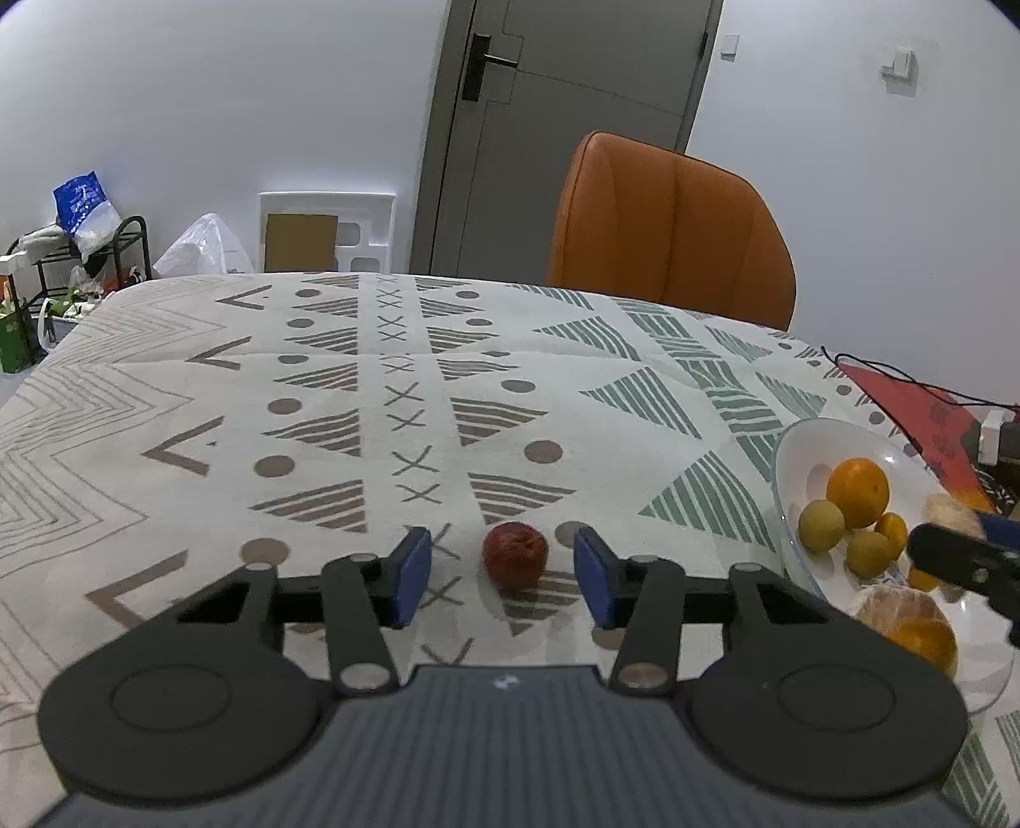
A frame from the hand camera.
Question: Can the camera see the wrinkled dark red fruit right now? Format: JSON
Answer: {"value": true}

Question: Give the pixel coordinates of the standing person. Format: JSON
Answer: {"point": null}

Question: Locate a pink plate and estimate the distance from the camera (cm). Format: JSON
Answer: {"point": null, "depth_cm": null}

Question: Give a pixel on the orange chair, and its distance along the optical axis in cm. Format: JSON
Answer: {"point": [670, 223], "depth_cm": 66}

